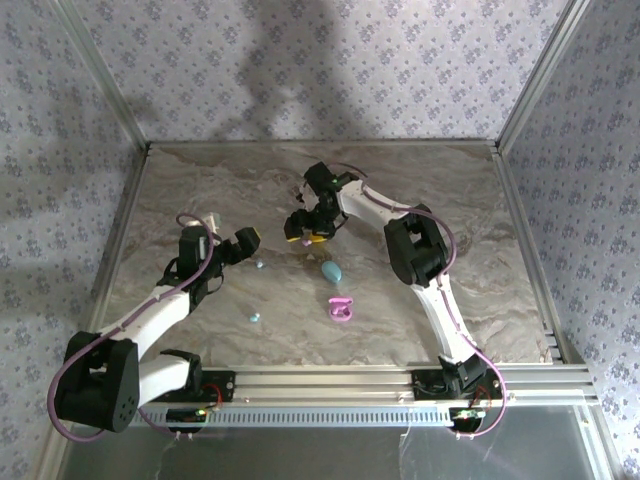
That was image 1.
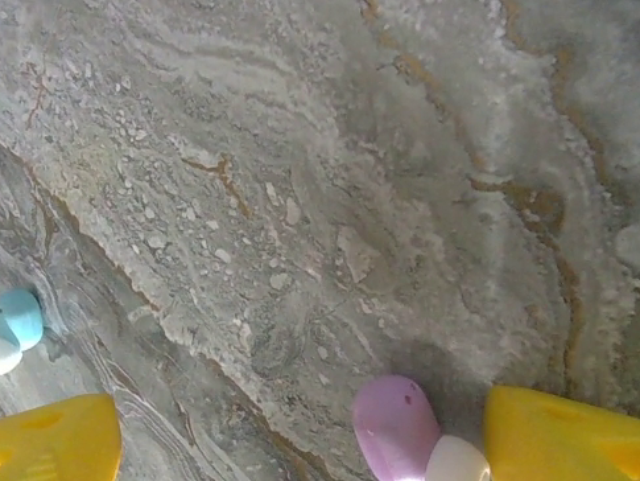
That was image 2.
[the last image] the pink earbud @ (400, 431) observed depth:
9.5 cm.
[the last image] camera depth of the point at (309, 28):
9.0 cm.
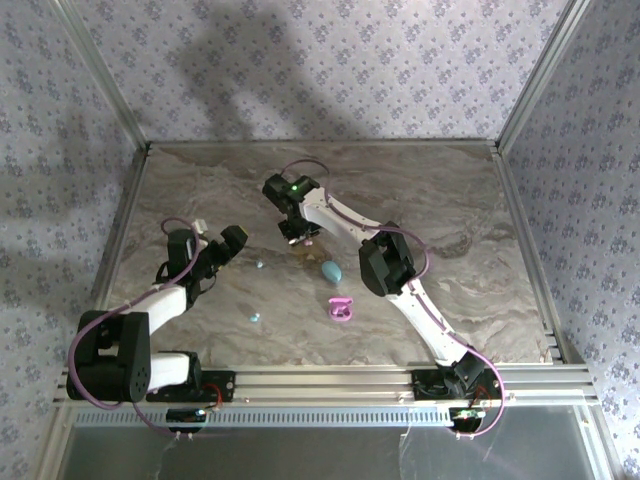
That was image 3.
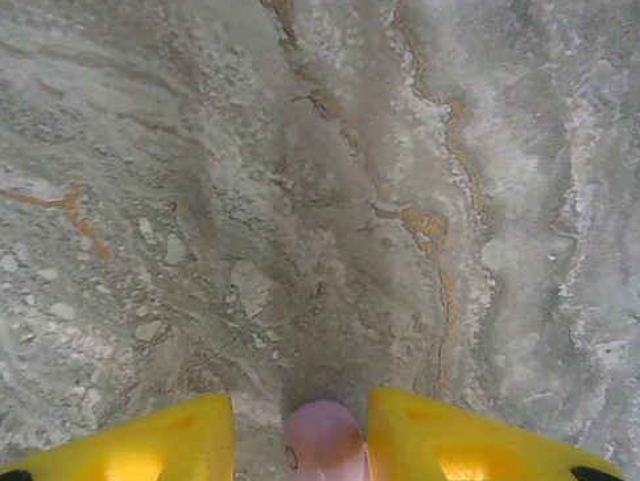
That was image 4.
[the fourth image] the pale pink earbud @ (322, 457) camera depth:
9.5 cm.
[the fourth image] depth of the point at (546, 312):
10.5 cm.
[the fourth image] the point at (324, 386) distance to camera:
10.4 cm.
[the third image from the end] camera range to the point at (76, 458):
7.7 cm.
